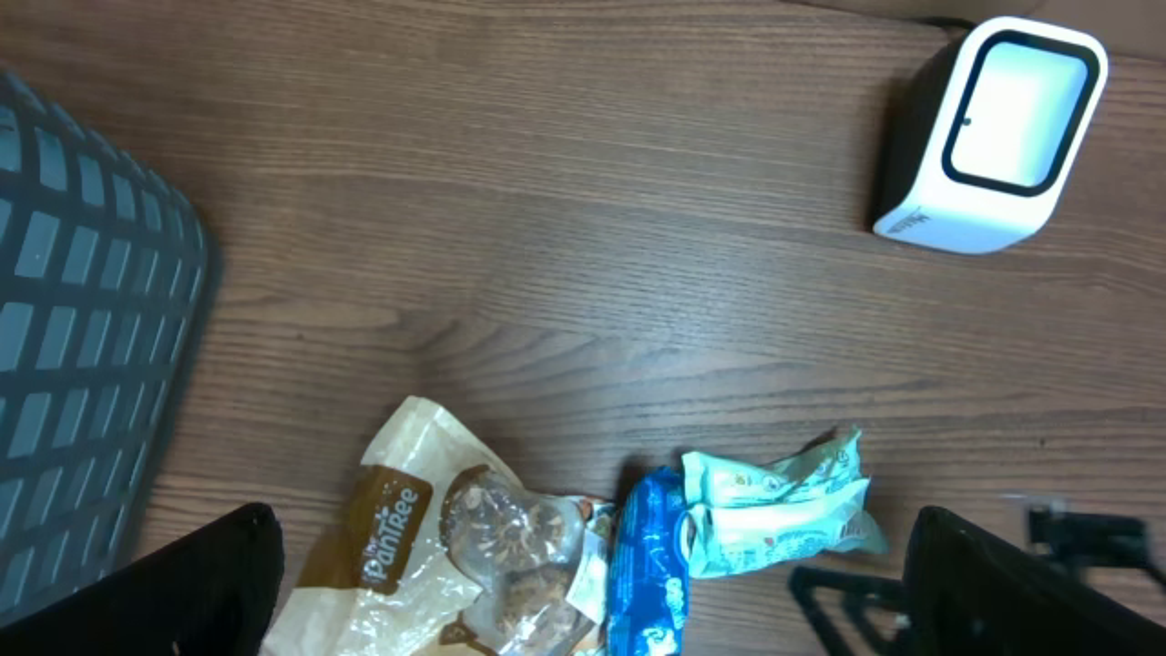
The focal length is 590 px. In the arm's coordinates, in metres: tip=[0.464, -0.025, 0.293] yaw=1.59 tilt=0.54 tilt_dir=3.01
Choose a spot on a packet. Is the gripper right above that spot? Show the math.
Packet: at (456, 571)
Spot straight below the gripper: (546, 415)
Gap right in the image ≈ -0.053 m
Gap up in the image ≈ -0.090 m
Image right, in the arm's axes = (cos(yaw), sin(yaw)) = (cos(1.59), sin(1.59)) = (-0.019, 1.000)
Image up, in the arm's axes = (-sin(yaw), cos(yaw)) = (-1.000, -0.019)
Move = gap right × image right + gap up × image up = -0.053 × (-0.019, 1.000) + (-0.090) × (-1.000, -0.019) = (0.091, -0.051) m
Target = tip + move = (0.464, -0.025) + (0.091, -0.051) = (0.555, -0.076) m
Length of the move = √(0.091² + (-0.051)²) = 0.104 m
Lined up (within 0.02 m)? 0.104 ≥ 0.02, so no
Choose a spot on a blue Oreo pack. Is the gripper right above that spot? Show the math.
Blue Oreo pack: at (649, 563)
Spot straight below the gripper: (546, 415)
Gap right in the image ≈ 0.061 m
Gap up in the image ≈ -0.085 m
Image right, in the arm's axes = (cos(yaw), sin(yaw)) = (cos(1.59), sin(1.59)) = (-0.019, 1.000)
Image up, in the arm's axes = (-sin(yaw), cos(yaw)) = (-1.000, -0.019)
Move = gap right × image right + gap up × image up = 0.061 × (-0.019, 1.000) + (-0.085) × (-1.000, -0.019) = (0.084, 0.063) m
Target = tip + move = (0.464, -0.025) + (0.084, 0.063) = (0.548, 0.038) m
Length of the move = √(0.084² + 0.063²) = 0.105 m
Lined up (within 0.02 m)? 0.105 ≥ 0.02, so no
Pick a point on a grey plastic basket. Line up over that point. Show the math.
Grey plastic basket: at (106, 246)
Spot straight below the gripper: (546, 415)
Gap right in the image ≈ -0.204 m
Gap up in the image ≈ 0.083 m
Image right, in the arm's axes = (cos(yaw), sin(yaw)) = (cos(1.59), sin(1.59)) = (-0.019, 1.000)
Image up, in the arm's axes = (-sin(yaw), cos(yaw)) = (-1.000, -0.019)
Move = gap right × image right + gap up × image up = -0.204 × (-0.019, 1.000) + 0.083 × (-1.000, -0.019) = (-0.079, -0.206) m
Target = tip + move = (0.464, -0.025) + (-0.079, -0.206) = (0.385, -0.231) m
Length of the move = √((-0.079)² + (-0.206)²) = 0.221 m
Already lined up (within 0.02 m)? 0.221 ≥ 0.02, so no
